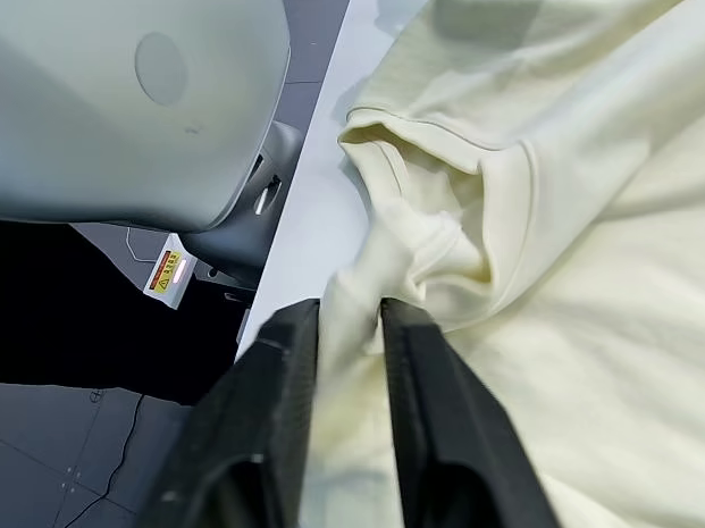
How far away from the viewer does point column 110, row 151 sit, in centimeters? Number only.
12.2
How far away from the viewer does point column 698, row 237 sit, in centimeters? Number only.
12.5
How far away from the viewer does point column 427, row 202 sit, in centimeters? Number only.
15.4
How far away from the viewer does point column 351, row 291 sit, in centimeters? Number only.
9.8
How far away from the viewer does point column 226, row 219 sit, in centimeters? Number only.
21.7
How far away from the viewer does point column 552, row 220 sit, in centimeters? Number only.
12.2
